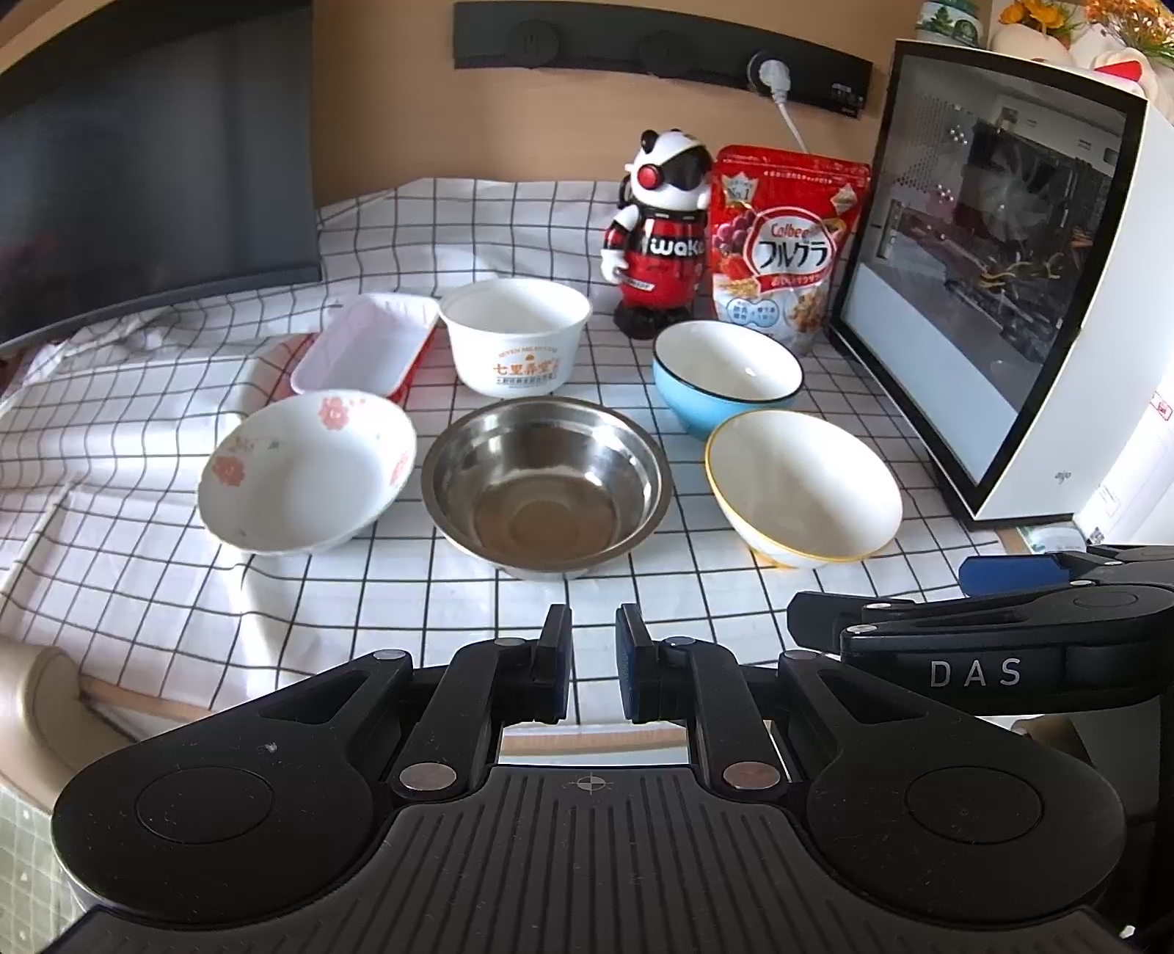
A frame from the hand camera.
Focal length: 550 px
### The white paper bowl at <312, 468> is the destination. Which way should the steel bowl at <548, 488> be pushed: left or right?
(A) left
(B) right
(A) left

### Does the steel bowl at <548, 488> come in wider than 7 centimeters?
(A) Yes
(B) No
(A) Yes

